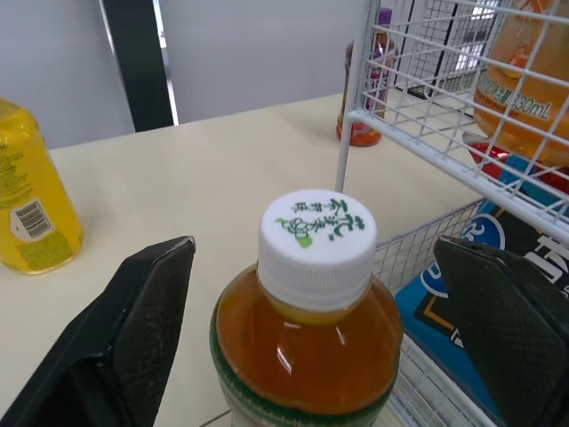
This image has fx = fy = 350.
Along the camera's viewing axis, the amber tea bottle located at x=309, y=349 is 9 centimetres out.
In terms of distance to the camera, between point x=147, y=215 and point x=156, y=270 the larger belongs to point x=147, y=215.
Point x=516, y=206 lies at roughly 10 centimetres from the camera.
